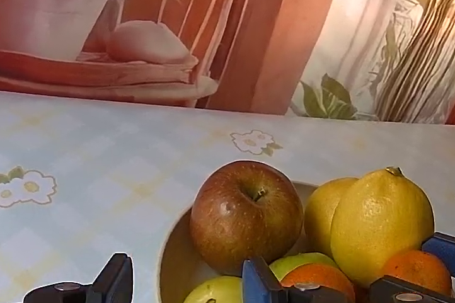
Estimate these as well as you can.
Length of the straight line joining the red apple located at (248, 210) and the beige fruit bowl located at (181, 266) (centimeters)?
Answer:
The red apple located at (248, 210) and the beige fruit bowl located at (181, 266) are 4.7 cm apart.
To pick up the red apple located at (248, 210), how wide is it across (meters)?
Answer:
For the red apple located at (248, 210), the width is 0.062 m.
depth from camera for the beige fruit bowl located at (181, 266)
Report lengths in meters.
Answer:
Seen from the camera, the beige fruit bowl located at (181, 266) lies at a depth of 0.247 m.
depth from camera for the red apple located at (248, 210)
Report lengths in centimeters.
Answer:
In camera coordinates, the red apple located at (248, 210) has a depth of 24.0 cm.
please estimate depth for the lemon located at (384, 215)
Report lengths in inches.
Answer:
The camera is separated from the lemon located at (384, 215) by 8.3 in.
